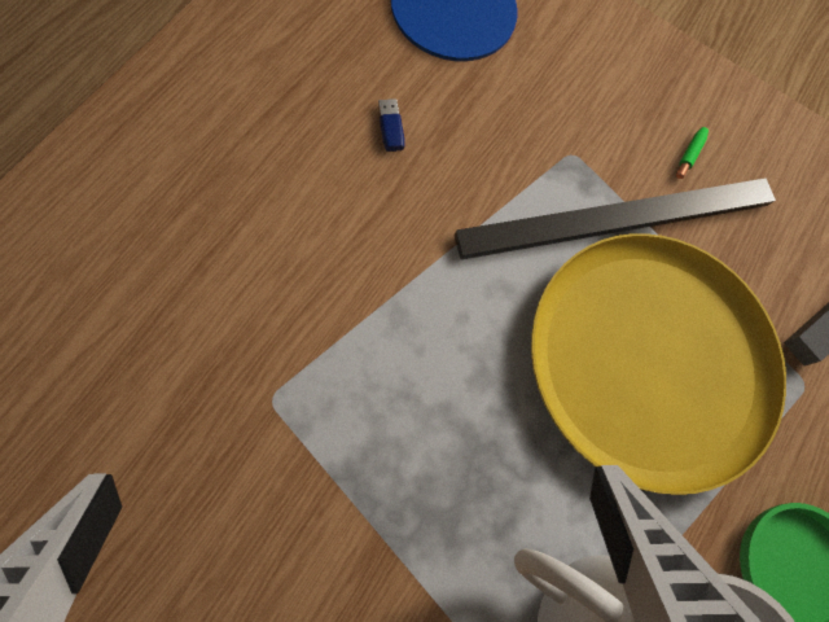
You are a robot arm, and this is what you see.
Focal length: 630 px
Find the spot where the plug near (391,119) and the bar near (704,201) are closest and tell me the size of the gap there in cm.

approx. 6.6 cm

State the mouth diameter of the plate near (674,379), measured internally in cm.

approx. 15.3 cm

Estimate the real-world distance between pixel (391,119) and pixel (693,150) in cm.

approx. 20.5 cm

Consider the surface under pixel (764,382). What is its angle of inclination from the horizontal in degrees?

approx. 28°

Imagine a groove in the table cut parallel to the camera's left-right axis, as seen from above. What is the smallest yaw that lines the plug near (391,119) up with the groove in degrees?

approx. 81°

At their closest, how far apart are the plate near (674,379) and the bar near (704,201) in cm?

approx. 0.9 cm

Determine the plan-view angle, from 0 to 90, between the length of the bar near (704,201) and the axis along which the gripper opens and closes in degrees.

approx. 12°

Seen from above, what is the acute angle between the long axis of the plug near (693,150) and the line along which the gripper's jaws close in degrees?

approx. 57°

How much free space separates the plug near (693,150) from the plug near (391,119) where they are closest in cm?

approx. 18.4 cm

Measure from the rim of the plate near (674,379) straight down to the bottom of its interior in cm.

approx. 1.1 cm

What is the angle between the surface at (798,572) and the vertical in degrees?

approx. 90°

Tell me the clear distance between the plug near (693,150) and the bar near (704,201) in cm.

approx. 1.2 cm

